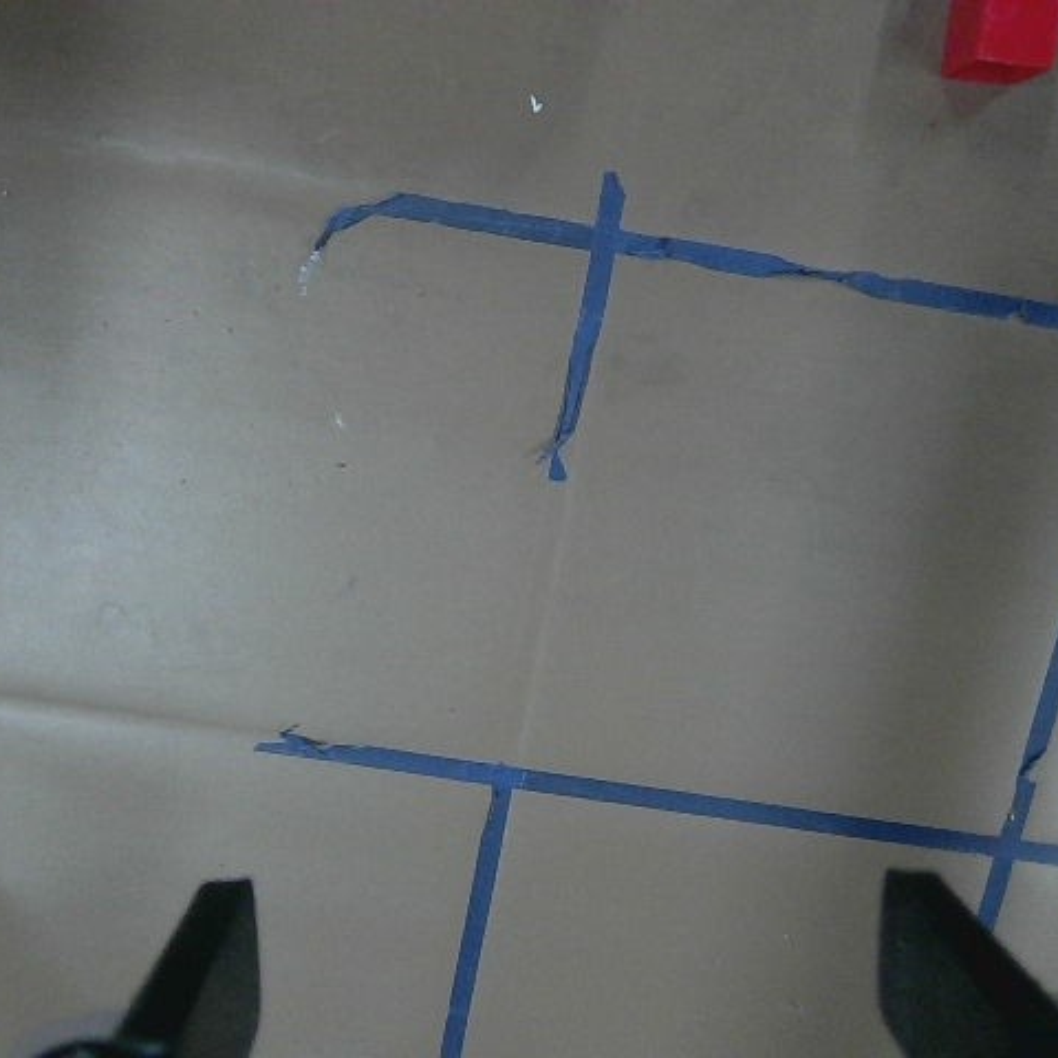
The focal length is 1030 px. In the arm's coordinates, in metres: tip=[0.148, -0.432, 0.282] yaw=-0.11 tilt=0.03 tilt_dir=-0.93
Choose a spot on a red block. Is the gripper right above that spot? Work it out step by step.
Red block: at (1003, 42)
Spot straight below the gripper: (502, 572)
Offset right in the picture ≈ 0.190 m
Offset up in the picture ≈ 0.203 m
Picture right, in the arm's axes = (cos(yaw), sin(yaw)) = (cos(-0.11), sin(-0.11)) = (0.994, -0.110)
Picture up, in the arm's axes = (-sin(yaw), cos(yaw)) = (0.110, 0.994)
Move = offset right × picture right + offset up × picture up = 0.190 × (0.994, -0.110) + 0.203 × (0.110, 0.994) = (0.211, 0.181) m
New position = tip + move = (0.148, -0.432) + (0.211, 0.181) = (0.359, -0.251) m
Distance to move = √(0.211² + 0.181²) = 0.278 m
Lined up (within 0.02 m)? 0.278 ≥ 0.02, so no
